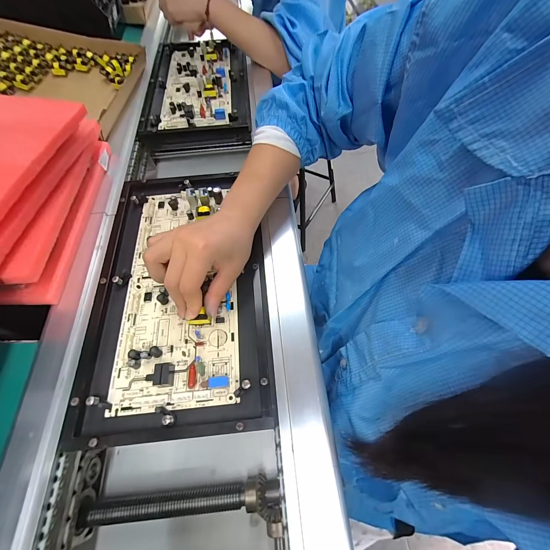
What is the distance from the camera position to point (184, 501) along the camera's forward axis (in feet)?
0.932

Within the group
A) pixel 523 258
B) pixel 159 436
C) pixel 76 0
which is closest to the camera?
pixel 523 258

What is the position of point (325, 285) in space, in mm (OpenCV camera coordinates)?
(62, 13, 333)

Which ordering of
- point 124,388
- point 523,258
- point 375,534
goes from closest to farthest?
point 523,258
point 124,388
point 375,534

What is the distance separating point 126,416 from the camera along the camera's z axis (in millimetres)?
263

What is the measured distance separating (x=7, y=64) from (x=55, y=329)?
1.635 ft

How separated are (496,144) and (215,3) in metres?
0.589

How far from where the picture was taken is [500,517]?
16.2cm

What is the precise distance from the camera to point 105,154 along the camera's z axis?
0.417 metres

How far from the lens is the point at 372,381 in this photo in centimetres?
22.9

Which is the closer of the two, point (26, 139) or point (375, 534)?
point (26, 139)

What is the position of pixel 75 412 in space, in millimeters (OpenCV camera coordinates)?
(-187, 129, 256)

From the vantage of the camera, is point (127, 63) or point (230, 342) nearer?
point (230, 342)

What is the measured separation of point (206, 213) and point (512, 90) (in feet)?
1.002

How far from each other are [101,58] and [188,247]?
0.556 m

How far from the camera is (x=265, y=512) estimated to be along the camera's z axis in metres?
0.276

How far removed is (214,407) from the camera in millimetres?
264

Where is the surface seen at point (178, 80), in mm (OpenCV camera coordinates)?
(-196, -395, 554)

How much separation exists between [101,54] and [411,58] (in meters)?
0.617

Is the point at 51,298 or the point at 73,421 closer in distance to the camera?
the point at 73,421

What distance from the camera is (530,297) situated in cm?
13.0

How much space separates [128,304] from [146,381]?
0.093 meters

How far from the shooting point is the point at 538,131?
0.470ft
